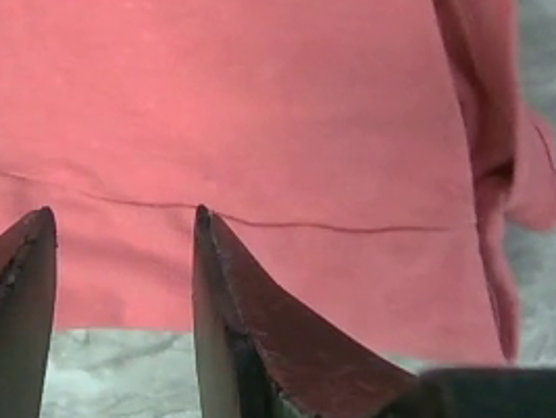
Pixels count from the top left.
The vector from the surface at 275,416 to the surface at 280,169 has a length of 19.3 centimetres.
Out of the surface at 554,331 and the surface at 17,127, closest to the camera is the surface at 17,127.
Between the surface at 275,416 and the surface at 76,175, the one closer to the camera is the surface at 275,416.
